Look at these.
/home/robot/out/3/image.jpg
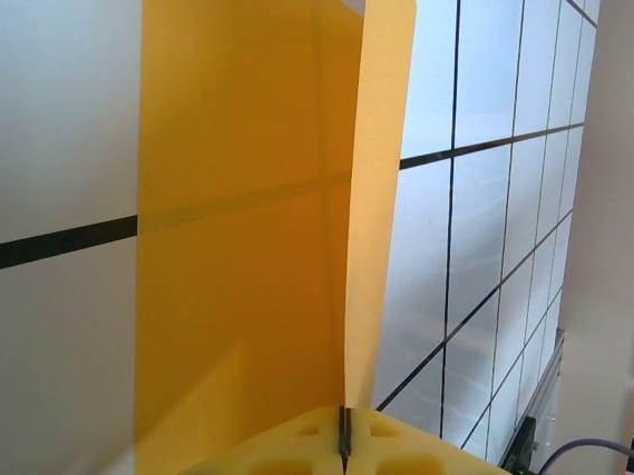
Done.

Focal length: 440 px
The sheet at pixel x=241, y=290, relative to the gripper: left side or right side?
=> left
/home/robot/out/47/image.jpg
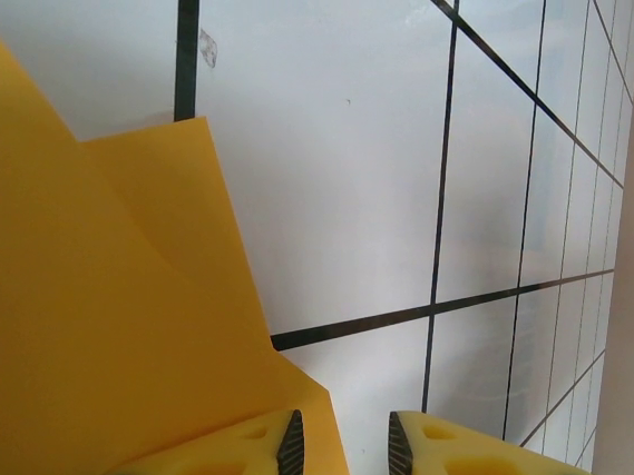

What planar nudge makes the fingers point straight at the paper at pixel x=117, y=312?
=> left 3.4 cm, up 3.8 cm
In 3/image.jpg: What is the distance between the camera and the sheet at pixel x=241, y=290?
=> approx. 11.2 cm
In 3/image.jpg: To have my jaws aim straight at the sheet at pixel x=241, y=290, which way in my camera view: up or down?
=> up
